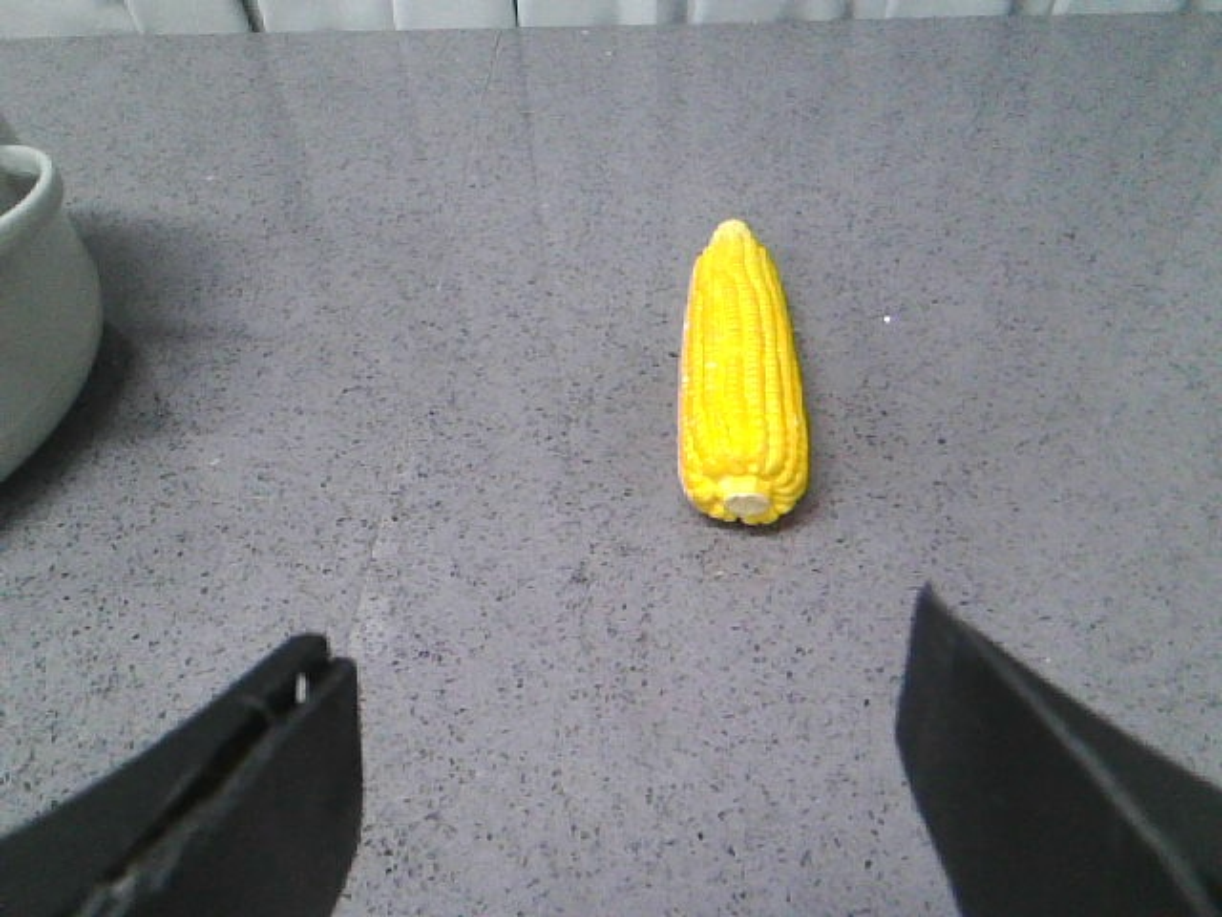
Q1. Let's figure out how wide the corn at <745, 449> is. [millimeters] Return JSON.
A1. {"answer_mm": 48}

